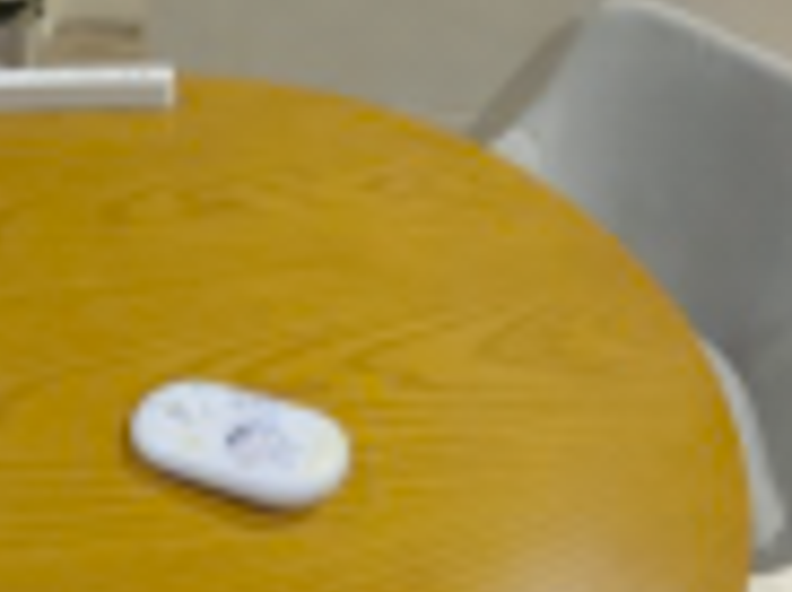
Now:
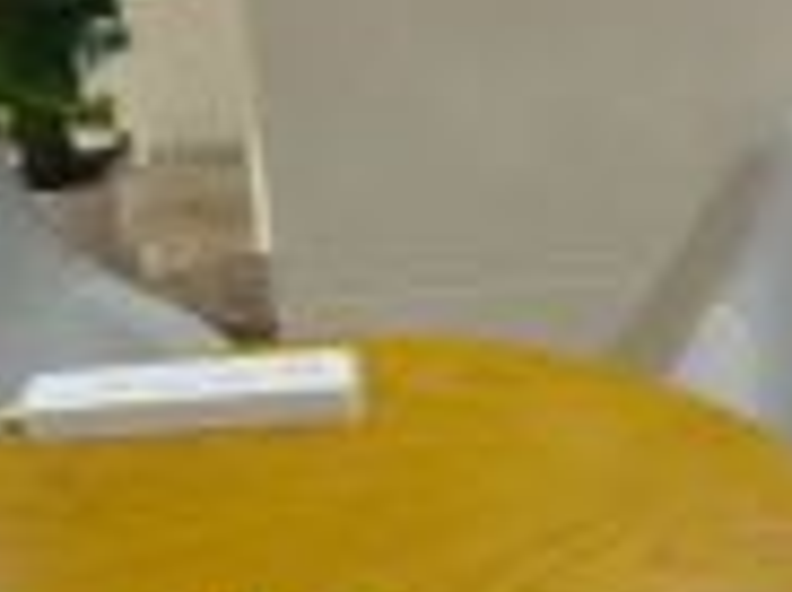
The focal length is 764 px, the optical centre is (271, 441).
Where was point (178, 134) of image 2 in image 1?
[86, 7]
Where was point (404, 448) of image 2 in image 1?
[201, 126]
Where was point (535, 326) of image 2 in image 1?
hidden
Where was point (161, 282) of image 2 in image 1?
hidden
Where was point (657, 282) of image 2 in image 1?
[474, 123]
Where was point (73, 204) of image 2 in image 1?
out of view
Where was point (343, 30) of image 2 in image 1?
out of view
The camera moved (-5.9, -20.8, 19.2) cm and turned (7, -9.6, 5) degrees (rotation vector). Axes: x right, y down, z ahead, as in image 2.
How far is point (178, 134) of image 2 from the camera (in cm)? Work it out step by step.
Same point in image 1: (86, 7)
Lens distortion: too large to triangulate
Depth ≈ 360.8 cm
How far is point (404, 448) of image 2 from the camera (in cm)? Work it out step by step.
Same point in image 1: (201, 126)
Lens distortion: too large to triangulate
Depth ≈ 49.6 cm
